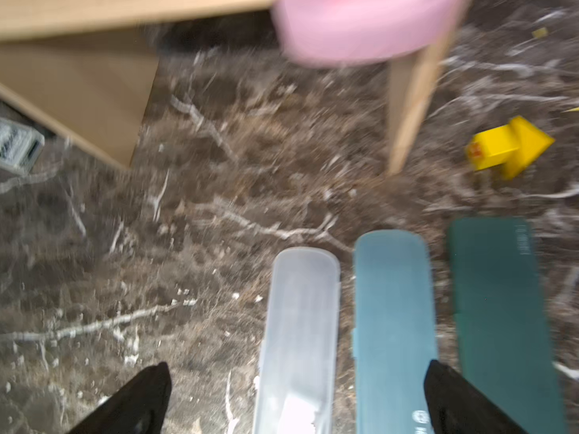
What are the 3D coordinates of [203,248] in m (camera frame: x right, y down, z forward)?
(-0.109, 0.038, 0.341)

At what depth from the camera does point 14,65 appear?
0.869 feet

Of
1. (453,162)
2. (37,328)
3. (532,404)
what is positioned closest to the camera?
(532,404)

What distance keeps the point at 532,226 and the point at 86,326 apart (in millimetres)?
533

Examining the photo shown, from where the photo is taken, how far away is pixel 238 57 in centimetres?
43.0

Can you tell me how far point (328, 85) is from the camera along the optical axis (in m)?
0.380

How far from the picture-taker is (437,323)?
0.873 ft

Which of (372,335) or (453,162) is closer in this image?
(372,335)

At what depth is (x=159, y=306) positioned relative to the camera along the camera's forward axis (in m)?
0.329

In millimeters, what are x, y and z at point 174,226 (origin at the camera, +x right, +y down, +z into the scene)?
(-155, 12, 359)

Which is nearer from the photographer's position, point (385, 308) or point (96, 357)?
point (385, 308)

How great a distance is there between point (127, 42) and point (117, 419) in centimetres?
47.1

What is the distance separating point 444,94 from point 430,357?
292mm

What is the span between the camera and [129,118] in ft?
1.327

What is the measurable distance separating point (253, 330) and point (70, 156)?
40.1cm

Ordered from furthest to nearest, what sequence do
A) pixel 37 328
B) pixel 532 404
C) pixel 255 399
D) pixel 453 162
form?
pixel 37 328, pixel 453 162, pixel 255 399, pixel 532 404

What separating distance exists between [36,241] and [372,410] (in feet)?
1.633

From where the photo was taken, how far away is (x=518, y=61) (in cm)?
33.3

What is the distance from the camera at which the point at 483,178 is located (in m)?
0.299

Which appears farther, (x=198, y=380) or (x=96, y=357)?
(x=96, y=357)

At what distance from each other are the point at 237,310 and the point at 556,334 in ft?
1.048

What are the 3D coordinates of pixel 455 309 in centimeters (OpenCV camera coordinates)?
(16.3, 8.4, 25.5)

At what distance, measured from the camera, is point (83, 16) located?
172mm
